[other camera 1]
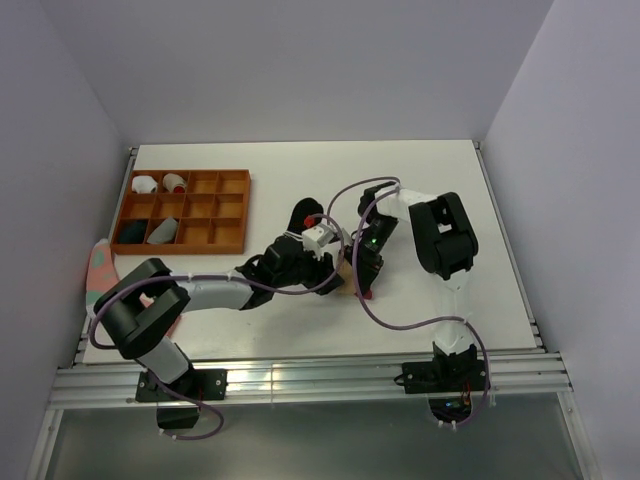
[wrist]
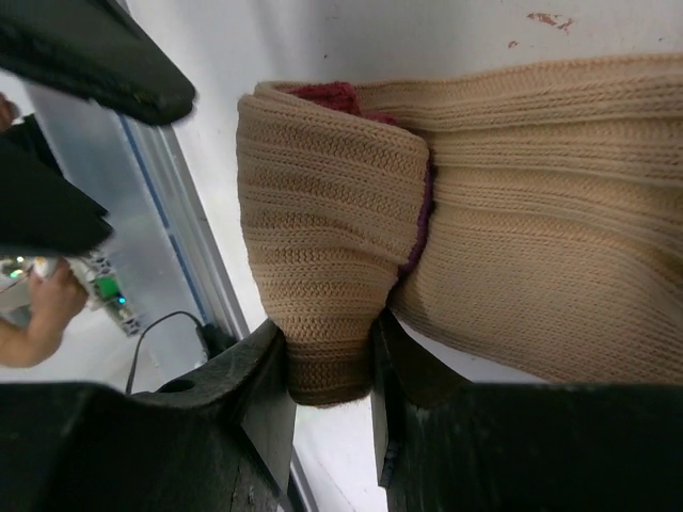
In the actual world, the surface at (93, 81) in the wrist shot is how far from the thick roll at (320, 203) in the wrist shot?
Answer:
5.3 cm
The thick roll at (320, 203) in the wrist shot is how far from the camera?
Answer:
10.3 cm
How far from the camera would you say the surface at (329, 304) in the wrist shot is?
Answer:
10.7 cm
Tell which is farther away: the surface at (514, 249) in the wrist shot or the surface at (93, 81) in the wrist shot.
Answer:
the surface at (514, 249) in the wrist shot
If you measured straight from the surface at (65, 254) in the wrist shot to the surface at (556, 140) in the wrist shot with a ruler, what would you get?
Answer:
10.3 cm
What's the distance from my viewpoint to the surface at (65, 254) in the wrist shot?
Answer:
8.9 cm
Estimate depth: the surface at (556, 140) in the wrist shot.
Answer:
7.8 cm
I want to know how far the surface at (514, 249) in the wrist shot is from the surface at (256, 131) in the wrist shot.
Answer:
6.6 cm
